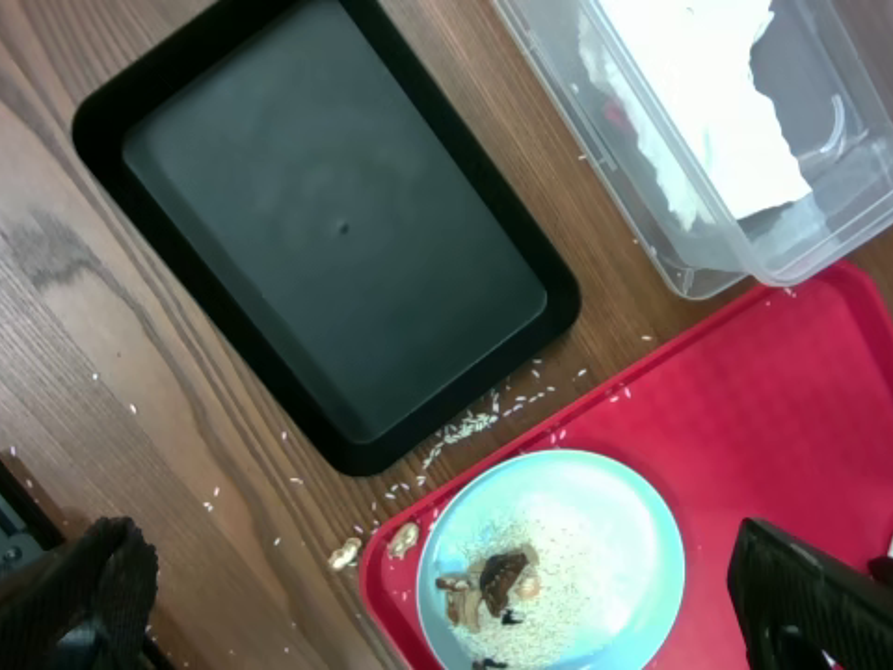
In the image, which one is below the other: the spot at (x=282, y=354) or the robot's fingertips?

the robot's fingertips

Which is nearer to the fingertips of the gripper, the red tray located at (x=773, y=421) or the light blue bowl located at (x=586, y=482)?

the light blue bowl

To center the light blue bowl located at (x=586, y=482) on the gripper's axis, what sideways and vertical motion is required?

4.0 inches to the right / 8.0 inches down

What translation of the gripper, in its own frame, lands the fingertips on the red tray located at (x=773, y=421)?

9.4 inches to the right / 6.8 inches down / 11.5 inches forward

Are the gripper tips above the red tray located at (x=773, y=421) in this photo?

no

